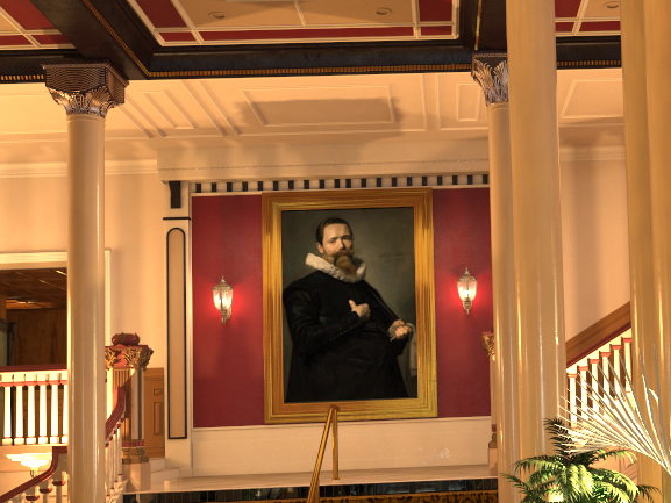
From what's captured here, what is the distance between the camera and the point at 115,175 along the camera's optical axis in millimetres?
16185

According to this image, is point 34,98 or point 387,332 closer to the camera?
point 34,98

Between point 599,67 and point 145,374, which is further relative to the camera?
point 145,374

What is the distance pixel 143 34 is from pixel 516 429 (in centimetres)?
547

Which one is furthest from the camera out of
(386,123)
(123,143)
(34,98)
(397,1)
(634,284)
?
(123,143)

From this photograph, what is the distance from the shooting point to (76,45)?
10.4 meters

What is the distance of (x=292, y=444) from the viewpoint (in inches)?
588

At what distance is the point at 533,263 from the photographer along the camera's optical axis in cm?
693

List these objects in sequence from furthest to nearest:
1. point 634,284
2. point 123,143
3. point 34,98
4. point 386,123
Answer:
point 123,143, point 386,123, point 34,98, point 634,284

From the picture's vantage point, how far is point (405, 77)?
12.4 m

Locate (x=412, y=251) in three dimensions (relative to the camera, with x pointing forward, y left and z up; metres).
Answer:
(15.23, -1.16, 0.00)

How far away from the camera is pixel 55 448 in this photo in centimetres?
1044

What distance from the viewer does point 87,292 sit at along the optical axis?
10.6 meters

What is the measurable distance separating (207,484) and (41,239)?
569 centimetres

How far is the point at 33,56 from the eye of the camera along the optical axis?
37.5ft

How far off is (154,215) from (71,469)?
249 inches

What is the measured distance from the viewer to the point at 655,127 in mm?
6244

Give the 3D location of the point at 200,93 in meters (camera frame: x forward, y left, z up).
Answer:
(13.09, 1.62, 1.91)

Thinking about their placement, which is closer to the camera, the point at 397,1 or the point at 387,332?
the point at 397,1

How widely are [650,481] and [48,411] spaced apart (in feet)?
54.4

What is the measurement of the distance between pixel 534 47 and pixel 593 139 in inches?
324

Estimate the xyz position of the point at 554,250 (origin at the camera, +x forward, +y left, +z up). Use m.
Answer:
(6.95, -1.52, 0.01)

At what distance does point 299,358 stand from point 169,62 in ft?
17.6
